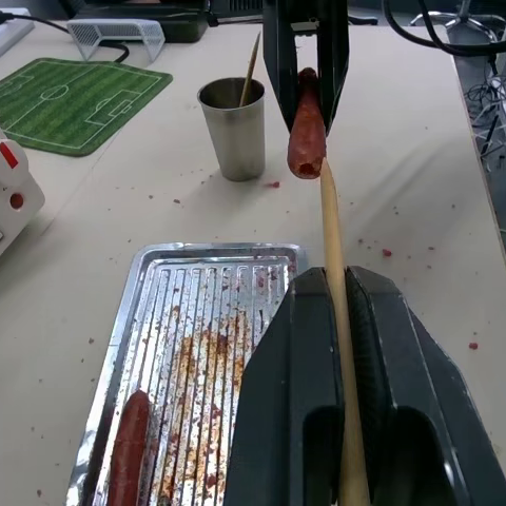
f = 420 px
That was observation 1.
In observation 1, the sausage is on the left.
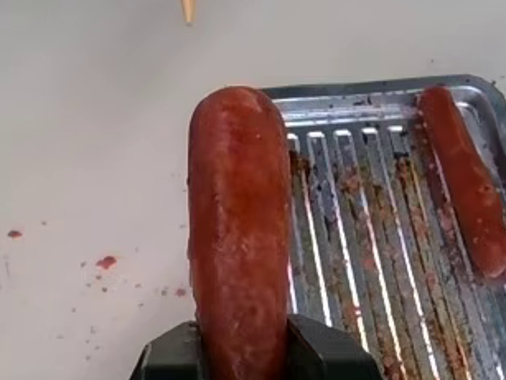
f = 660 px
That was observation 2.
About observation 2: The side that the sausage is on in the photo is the right.
